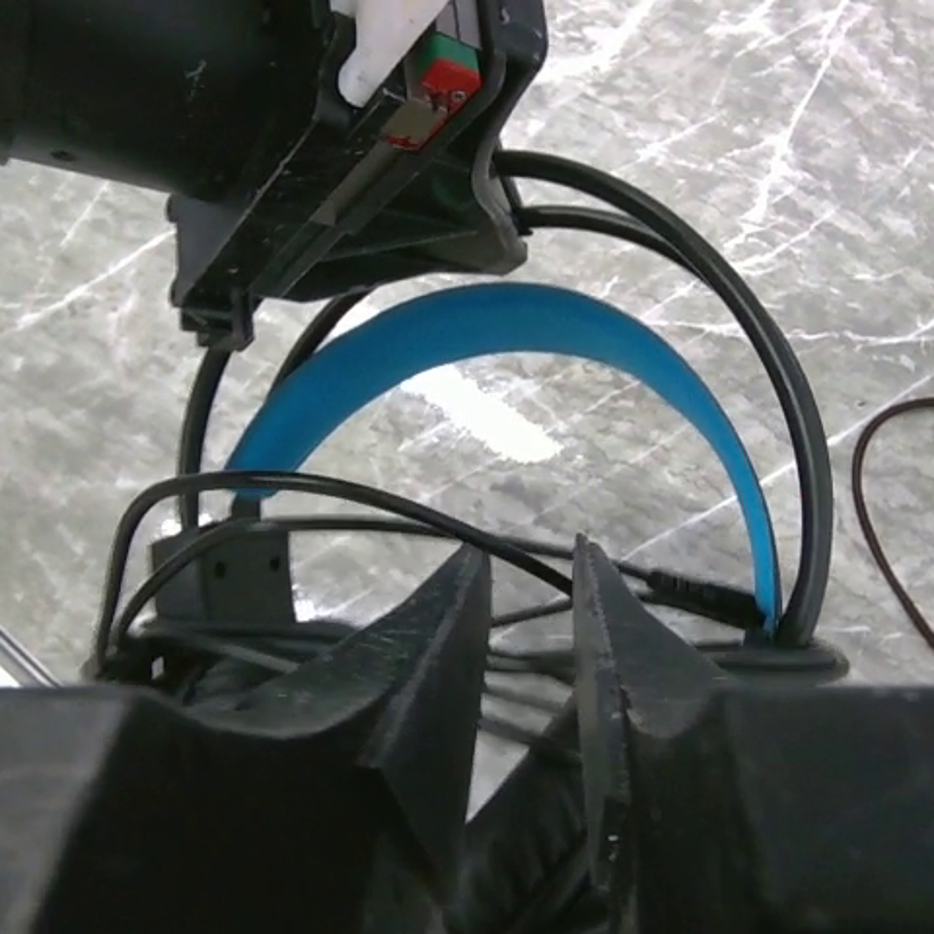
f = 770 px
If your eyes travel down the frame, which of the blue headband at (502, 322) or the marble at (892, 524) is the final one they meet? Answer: The marble
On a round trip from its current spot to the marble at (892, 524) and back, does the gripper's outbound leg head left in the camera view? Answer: No
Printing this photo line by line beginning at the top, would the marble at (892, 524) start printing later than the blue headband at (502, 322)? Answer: Yes
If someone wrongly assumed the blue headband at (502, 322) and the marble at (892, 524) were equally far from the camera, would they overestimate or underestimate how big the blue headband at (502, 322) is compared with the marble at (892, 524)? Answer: Overestimate
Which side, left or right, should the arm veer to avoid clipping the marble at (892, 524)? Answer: Left
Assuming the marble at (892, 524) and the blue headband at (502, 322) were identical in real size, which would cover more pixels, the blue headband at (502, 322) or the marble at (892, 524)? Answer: The blue headband
